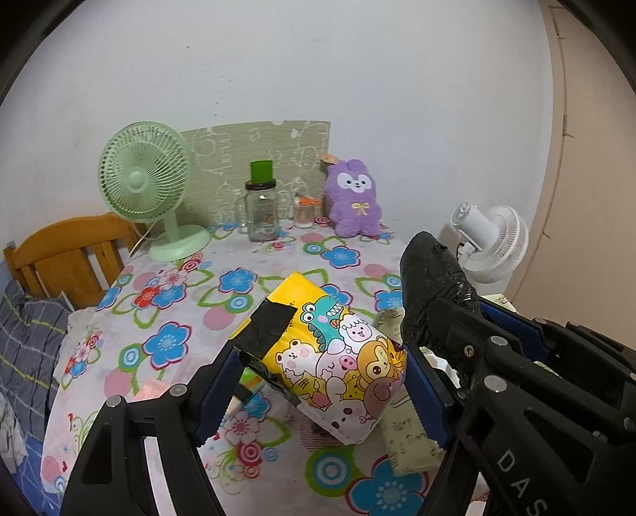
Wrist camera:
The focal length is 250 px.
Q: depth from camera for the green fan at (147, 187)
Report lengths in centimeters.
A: about 35.1 centimeters
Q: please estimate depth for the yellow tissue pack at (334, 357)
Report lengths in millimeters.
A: about 97 millimeters
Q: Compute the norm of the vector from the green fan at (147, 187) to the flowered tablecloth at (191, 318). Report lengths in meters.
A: about 0.262 meters
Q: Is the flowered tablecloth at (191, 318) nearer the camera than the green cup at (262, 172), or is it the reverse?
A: the flowered tablecloth
